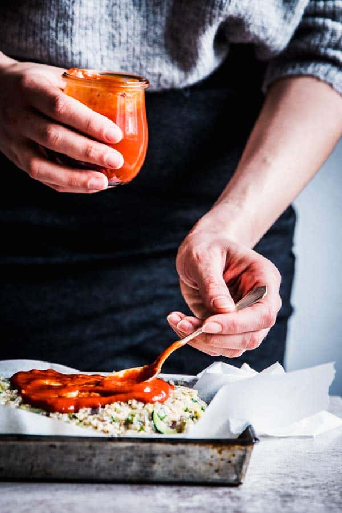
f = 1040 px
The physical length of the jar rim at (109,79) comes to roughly 6.6 cm.
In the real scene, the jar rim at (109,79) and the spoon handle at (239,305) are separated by 19.9 cm, point to point.
